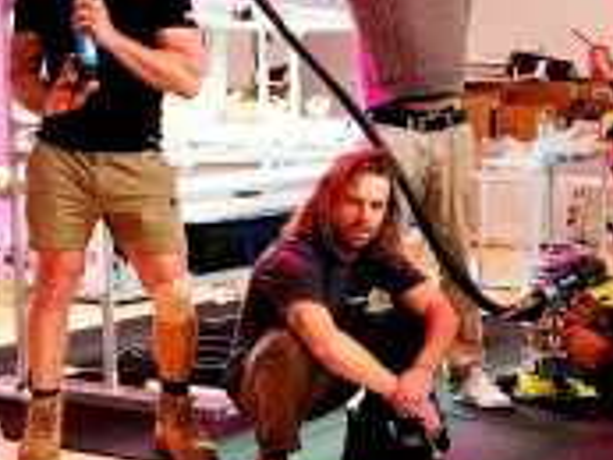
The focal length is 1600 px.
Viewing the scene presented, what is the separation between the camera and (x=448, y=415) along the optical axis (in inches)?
201

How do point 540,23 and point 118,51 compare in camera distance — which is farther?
point 540,23

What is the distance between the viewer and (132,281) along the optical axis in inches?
326

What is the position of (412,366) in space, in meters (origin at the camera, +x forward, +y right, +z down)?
(4.17, 0.27, 0.35)

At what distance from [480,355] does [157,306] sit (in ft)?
4.40

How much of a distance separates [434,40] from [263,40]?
2.08m

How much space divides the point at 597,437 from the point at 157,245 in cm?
144

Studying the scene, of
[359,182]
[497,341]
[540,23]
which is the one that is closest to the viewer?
[359,182]

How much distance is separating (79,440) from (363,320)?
1.11 m

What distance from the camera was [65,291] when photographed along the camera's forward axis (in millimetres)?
4453

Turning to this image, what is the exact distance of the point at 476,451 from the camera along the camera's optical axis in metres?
4.63

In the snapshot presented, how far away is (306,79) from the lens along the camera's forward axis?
12.1 metres

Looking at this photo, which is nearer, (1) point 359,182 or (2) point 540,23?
(1) point 359,182

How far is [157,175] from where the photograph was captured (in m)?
4.47

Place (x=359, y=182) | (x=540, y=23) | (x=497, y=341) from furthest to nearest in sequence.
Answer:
(x=540, y=23)
(x=497, y=341)
(x=359, y=182)

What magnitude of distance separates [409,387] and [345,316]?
31cm

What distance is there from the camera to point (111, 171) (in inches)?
172

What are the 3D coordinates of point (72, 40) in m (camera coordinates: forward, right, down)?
(4.36, -0.64, -0.52)

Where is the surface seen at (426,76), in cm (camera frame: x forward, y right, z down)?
(492, 36, -47)

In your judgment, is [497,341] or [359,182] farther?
[497,341]

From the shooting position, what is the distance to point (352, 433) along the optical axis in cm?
443

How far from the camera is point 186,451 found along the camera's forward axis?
4477 mm

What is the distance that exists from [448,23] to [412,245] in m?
4.69
